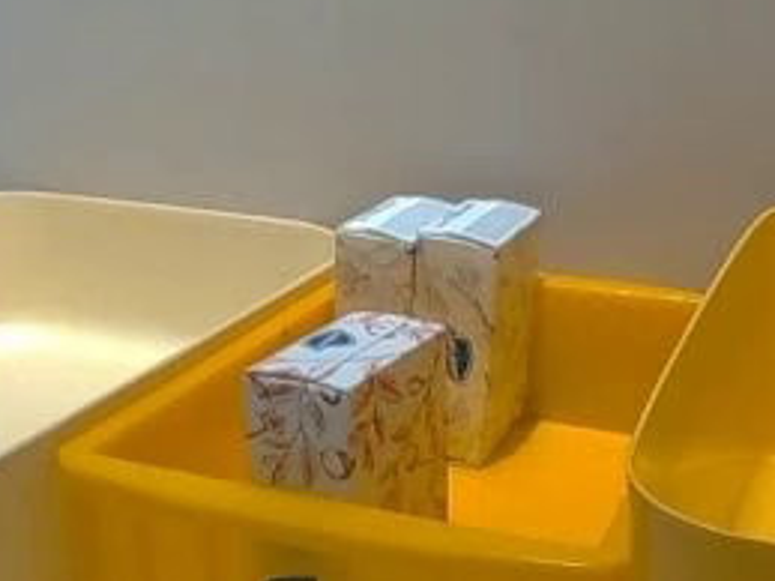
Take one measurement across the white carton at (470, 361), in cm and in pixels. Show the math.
Physical size ≈ 11.0 cm
Edge pixels: (464, 462), (481, 202)
Size in the image = √((481 - 464)² + (462 - 202)²) = 261 px
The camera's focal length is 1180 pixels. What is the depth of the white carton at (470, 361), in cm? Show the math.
Distance from the camera = focal length × physical size / size in the image = 1180 × 11.0 / 261 = 49.7 cm
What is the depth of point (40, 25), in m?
0.59
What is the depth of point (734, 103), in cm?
49.0
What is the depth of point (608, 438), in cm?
53.8
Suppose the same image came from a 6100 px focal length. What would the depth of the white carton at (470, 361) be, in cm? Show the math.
Distance from the camera = focal length × physical size / size in the image = 6100 × 11.0 / 261 = 257.1 cm
